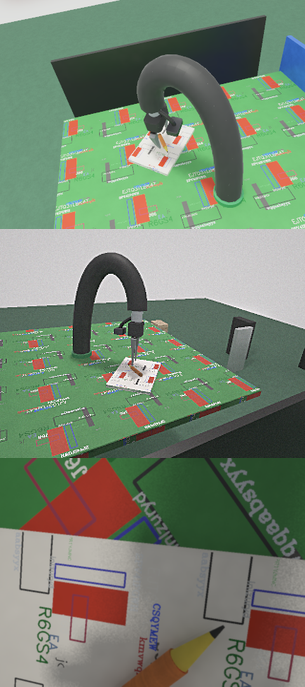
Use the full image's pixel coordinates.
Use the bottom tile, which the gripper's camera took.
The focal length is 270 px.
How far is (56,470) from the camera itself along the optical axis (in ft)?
0.55

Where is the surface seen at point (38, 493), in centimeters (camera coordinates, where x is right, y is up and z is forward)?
(-7.2, 5.0, 17.2)

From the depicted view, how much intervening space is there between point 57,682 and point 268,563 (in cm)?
14.1

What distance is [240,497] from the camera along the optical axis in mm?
141

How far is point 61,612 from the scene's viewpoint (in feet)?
0.53

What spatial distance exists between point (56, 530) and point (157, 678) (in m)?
0.11

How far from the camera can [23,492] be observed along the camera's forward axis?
0.17m

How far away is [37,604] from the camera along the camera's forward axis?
0.541 ft

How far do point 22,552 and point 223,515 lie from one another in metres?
0.12

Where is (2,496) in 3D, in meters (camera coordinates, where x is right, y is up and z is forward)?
(-0.098, 0.049, 0.179)

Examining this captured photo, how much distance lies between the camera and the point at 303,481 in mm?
133

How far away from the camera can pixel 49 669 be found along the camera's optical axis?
166mm

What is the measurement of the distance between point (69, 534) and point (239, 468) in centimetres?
10.8

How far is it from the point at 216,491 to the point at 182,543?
0.03 m

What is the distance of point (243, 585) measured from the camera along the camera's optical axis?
0.13 metres

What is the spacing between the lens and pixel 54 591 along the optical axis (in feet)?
0.53

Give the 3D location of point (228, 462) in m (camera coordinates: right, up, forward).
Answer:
(0.041, 0.060, 0.141)
